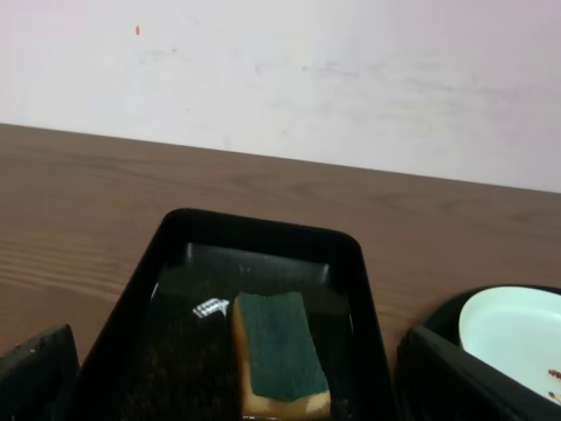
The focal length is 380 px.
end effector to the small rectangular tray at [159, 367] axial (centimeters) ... 11.9
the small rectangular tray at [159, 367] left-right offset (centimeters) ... left: 5.6
